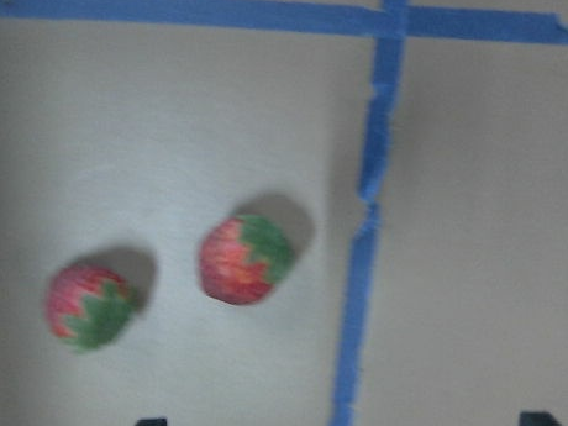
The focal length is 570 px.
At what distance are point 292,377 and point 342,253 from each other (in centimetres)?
5.6

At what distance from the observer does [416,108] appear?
199 millimetres

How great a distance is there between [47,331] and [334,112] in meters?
0.148

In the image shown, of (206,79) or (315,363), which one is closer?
(206,79)

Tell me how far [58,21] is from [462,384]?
0.665 ft

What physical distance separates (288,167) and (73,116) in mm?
83

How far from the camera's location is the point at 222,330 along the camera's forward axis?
0.229m

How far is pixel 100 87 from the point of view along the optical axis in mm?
212

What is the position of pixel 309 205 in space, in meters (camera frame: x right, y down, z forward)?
(0.009, -0.003, 0.212)

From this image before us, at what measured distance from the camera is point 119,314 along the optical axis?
0.213 meters

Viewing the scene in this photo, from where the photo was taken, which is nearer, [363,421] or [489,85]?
[489,85]

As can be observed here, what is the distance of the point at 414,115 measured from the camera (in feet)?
0.654

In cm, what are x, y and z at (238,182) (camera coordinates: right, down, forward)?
(-1.7, -1.1, 21.3)

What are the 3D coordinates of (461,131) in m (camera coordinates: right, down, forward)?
(0.062, -0.028, 0.198)

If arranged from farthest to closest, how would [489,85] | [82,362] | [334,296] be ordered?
[82,362], [334,296], [489,85]

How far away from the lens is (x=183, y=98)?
0.209 meters

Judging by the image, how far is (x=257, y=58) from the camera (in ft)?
0.662

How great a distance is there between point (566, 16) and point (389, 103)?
63 mm

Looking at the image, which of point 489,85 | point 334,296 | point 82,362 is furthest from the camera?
point 82,362

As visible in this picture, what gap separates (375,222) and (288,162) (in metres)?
0.039

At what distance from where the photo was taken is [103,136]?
216 millimetres

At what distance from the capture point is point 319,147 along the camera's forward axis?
0.206 metres

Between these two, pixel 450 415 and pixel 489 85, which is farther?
pixel 450 415
